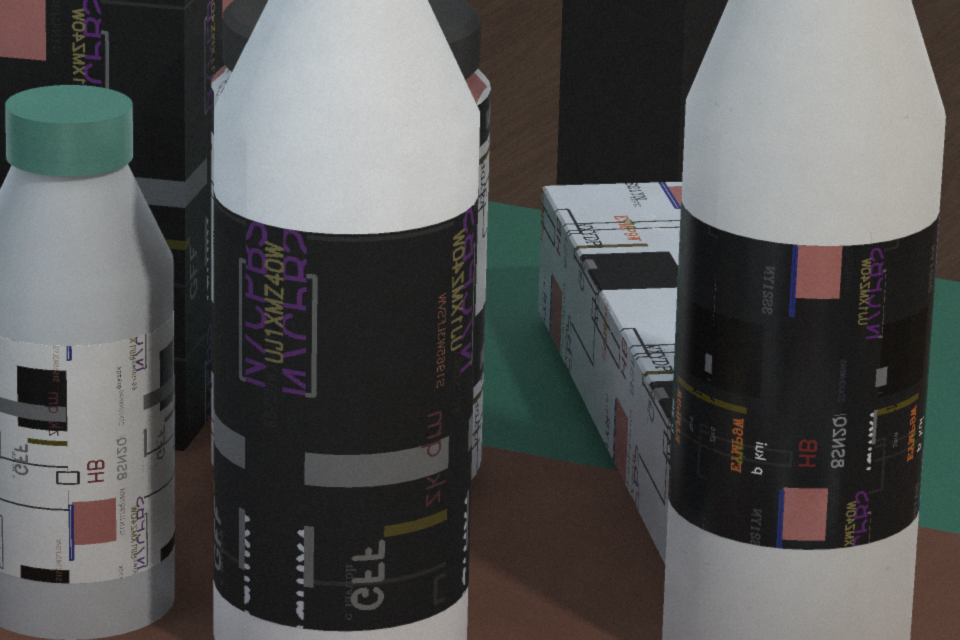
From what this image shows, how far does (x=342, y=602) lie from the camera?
37.07 inches

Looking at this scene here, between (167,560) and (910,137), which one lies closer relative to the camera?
(910,137)

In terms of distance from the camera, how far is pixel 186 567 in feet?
3.322

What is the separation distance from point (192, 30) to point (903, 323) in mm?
227

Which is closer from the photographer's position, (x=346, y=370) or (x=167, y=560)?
(x=346, y=370)

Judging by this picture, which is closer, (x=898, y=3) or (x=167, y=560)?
(x=898, y=3)

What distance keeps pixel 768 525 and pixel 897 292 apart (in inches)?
2.47

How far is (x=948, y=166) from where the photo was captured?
372.8 cm

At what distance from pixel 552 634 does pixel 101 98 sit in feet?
0.559

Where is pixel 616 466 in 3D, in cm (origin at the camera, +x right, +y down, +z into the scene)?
(3.7, 3.9, 107.8)

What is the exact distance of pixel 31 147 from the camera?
93.9 cm

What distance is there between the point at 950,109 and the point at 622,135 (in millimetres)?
1341

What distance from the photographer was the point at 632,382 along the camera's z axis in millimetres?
1053

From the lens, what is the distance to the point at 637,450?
1.049 metres

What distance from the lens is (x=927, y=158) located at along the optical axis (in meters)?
0.913

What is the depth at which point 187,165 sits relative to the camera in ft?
3.465

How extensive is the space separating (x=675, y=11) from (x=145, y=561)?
1.621 m

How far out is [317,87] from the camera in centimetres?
90.4

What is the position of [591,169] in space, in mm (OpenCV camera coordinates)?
(73, -98, 2622)

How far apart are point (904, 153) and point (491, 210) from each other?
0.387m

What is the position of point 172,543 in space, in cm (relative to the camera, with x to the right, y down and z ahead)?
(-7.5, 5.5, 98.5)
